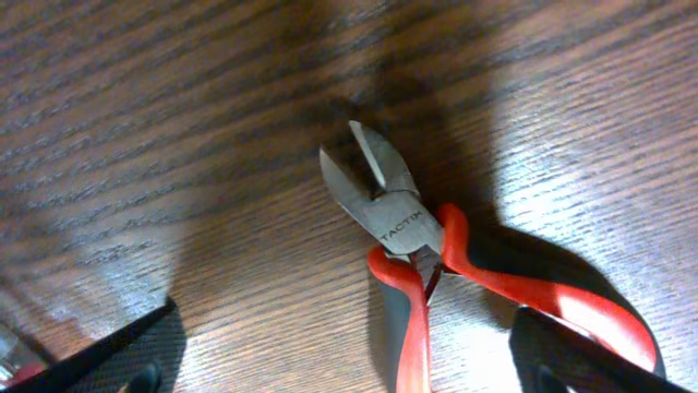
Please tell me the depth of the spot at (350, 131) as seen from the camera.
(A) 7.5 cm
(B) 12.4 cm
(A)
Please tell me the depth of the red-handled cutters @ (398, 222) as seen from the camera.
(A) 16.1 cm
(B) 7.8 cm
(B)
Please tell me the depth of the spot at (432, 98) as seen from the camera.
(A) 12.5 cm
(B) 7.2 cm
(B)
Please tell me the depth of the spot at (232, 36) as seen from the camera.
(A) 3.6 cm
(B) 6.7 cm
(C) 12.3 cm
(B)
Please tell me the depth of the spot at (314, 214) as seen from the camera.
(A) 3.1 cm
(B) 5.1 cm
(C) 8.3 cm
(C)
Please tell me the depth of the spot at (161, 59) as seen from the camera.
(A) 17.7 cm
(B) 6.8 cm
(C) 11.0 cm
(B)
